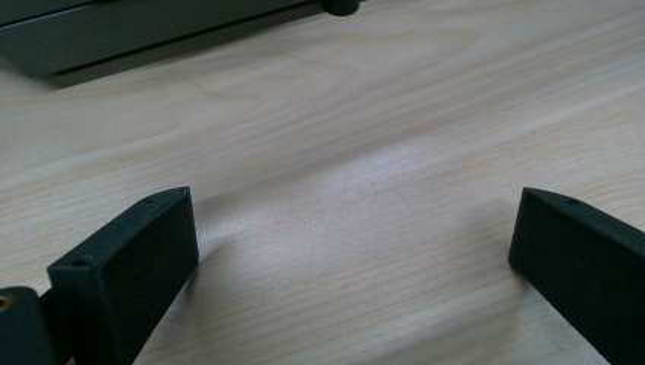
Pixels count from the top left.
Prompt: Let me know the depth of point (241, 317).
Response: 12.6 centimetres

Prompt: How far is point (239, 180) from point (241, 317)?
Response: 6.0 centimetres

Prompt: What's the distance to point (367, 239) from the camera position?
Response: 13.9 centimetres

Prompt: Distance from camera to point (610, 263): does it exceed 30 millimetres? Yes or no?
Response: yes

